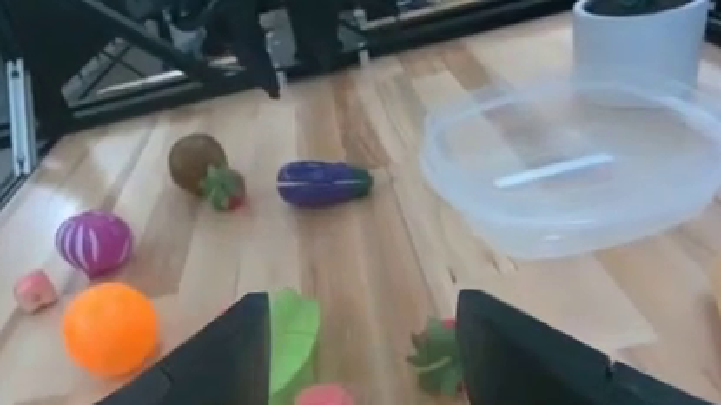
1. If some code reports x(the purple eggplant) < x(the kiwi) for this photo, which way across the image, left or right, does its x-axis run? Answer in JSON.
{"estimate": "left"}
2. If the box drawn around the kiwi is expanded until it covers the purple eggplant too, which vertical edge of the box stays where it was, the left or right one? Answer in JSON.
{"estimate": "left"}
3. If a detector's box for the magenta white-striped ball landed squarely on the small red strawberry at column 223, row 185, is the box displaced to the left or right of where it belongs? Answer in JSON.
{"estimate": "right"}
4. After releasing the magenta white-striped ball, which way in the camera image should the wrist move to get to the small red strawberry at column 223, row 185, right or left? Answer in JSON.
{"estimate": "right"}
